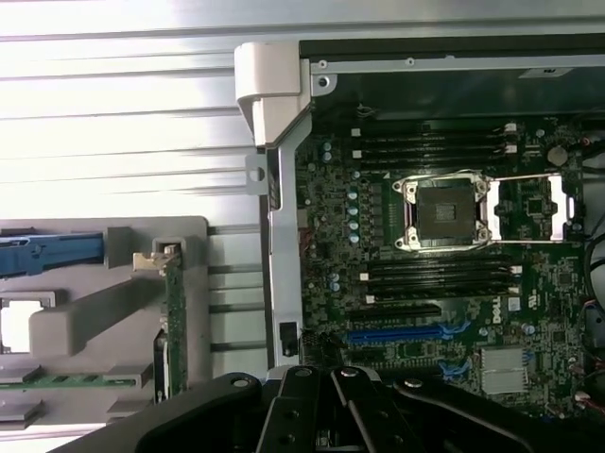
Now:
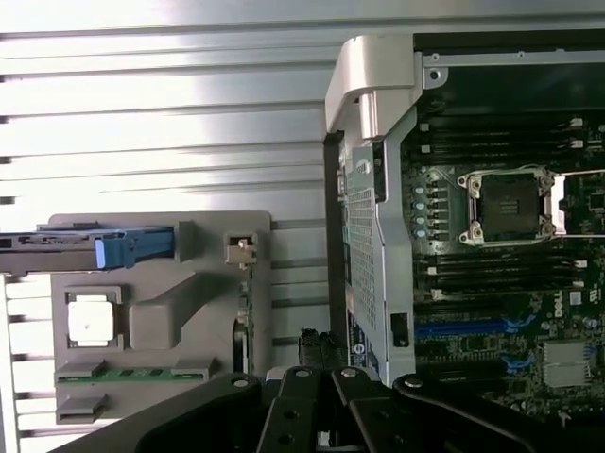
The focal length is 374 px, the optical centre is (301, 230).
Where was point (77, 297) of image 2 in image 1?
[11, 303]
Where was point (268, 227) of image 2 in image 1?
[205, 233]
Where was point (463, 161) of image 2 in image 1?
[399, 166]
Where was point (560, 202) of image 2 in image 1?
[496, 207]
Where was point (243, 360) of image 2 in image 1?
[164, 367]
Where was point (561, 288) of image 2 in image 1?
[498, 294]
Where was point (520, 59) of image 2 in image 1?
[410, 66]
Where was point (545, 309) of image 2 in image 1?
[484, 315]
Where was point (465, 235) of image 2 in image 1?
[401, 240]
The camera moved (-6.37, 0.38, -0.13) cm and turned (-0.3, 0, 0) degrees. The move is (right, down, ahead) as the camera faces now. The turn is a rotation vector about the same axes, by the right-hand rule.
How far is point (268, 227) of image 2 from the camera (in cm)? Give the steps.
Same point in image 1: (205, 233)
Lens distortion: small
With the camera's turn undone = (205, 233) rotated by (0.3, 0, 0) degrees = (205, 231)
Shift in x = 205 - 268 = -63 px
Pixels from centre = 205 - 301 = -96 px
Depth = (focal length × move right - pixels from centre × move ahead) / shift = (374 × (-6.37) - (-96) × (-0.13)) / (-63) = (-2382.38 - 12.48) / (-63) = -2394.86 / (-63) = 38.0 cm
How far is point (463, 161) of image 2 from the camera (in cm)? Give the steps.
Same point in image 1: (399, 166)
Lens distortion: small
With the camera's turn undone = (399, 166) rotated by (0.3, 0, 0) degrees = (399, 164)
Shift in x = 399 - 463 = -64 px
Pixels from centre = 399 - 301 = 98 px
Depth = (focal length × move right - pixels from centre × move ahead) / shift = (374 × (-6.37) - 98 × (-0.13)) / (-64) = (-2382.38 - (-12.74)) / (-64) = -2369.64 / (-64) = 37.0 cm
